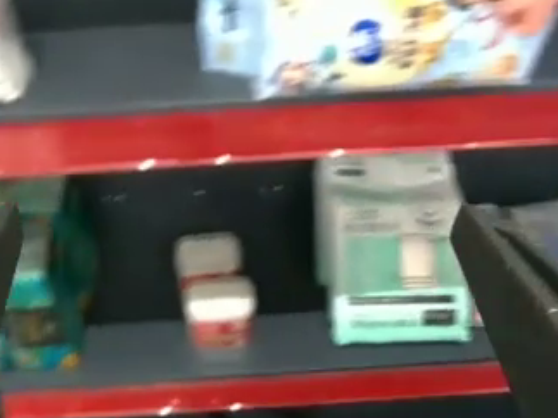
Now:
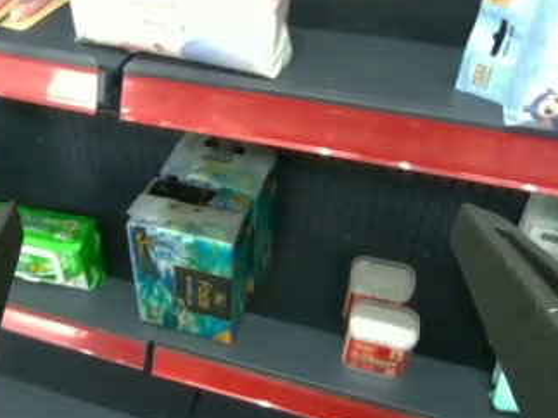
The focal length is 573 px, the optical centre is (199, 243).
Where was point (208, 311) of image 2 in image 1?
[44, 342]
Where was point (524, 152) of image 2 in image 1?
[281, 123]
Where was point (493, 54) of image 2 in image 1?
[226, 30]
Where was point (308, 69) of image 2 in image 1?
[54, 81]
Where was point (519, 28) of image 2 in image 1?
[242, 1]
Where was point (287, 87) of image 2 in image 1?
[30, 109]
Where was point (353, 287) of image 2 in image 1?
[181, 272]
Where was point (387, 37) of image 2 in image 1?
[131, 23]
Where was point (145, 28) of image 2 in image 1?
out of view
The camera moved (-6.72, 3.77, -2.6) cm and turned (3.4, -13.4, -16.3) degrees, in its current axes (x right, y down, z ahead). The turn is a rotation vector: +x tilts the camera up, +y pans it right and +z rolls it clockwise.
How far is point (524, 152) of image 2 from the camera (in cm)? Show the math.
Match in image 1: (281, 123)
Lens distortion: small
Corrected for the turn = (281, 123) rotated by (-3.4, 13.4, 16.3) degrees = (450, 200)
Disparity in x = 450 - 524 = -74 px
Pixels from centre = 450 - 199 = 251 px
Depth = (focal length × move right - pixels from centre × move ahead) / disparity = (573 × (-6.72) - 251 × (-2.6)) / (-74) = (-3850.56 - (-652.6)) / (-74) = -3197.96 / (-74) = 43.2 cm
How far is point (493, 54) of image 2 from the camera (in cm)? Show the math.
Match in image 1: (226, 30)
Lens distortion: small
Corrected for the turn = (226, 30) rotated by (-3.4, 13.4, 16.3) degrees = (418, 94)
Disparity in x = 418 - 493 = -75 px
Pixels from centre = 418 - 199 = 219 px
Depth = (focal length × move right - pixels from centre × move ahead) / disparity = (573 × (-6.72) - 219 × (-2.6)) / (-75) = (-3850.56 - (-569.4)) / (-75) = -3281.16 / (-75) = 43.7 cm
